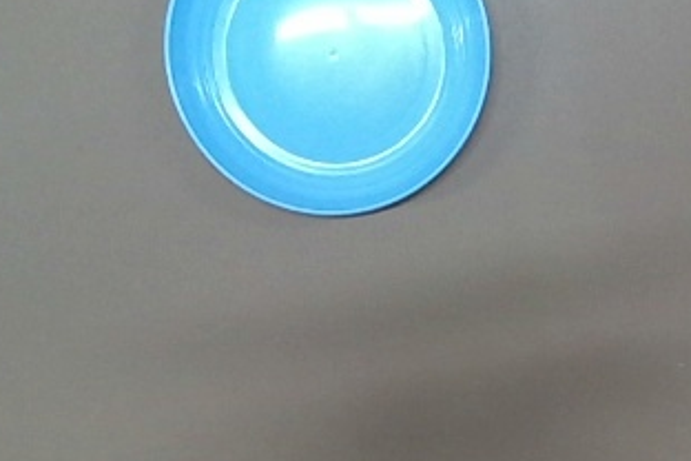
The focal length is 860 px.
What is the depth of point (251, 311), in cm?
56.7
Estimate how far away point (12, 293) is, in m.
0.562
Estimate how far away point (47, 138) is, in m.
0.545
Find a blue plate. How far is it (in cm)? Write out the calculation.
Pixel: (326, 47)
Opposite edges: (164, 48), (488, 48)
Span in pixels = 488 − 164 = 324 px
Physical span ≈ 19.5 cm
Distance from the camera = focal length × physical span / span in pixels = 860 × 19.5 / 324 = 51.8 cm
